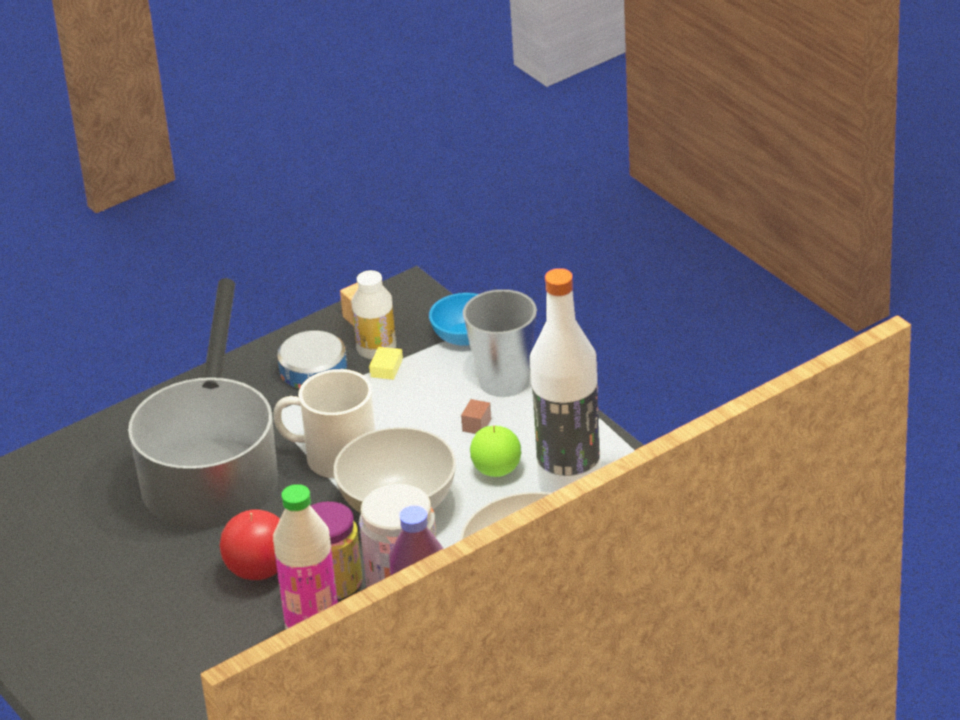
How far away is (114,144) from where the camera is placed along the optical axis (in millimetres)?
5411

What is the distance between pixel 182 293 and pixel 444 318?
1667mm

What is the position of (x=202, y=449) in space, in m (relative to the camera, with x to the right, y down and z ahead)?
(-0.339, 0.109, 3.493)

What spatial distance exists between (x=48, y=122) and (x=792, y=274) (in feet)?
5.205

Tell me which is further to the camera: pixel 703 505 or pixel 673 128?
pixel 673 128

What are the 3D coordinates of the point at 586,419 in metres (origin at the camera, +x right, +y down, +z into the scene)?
(0.123, 0.069, 3.312)

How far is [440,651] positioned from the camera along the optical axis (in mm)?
2710

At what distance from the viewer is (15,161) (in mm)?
5632

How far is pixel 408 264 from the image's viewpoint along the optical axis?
527.5 cm

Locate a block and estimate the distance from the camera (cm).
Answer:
(386, 363), 358.1 cm

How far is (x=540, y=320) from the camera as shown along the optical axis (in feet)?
16.777

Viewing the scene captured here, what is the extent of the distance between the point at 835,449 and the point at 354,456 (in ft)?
2.292

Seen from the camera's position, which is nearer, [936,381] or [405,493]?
[405,493]

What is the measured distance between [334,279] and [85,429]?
1.737 metres

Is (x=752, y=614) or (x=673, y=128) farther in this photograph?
(x=673, y=128)

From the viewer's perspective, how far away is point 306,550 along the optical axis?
10.257 feet

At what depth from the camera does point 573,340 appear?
10.686 ft

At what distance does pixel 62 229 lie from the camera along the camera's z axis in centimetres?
543.4
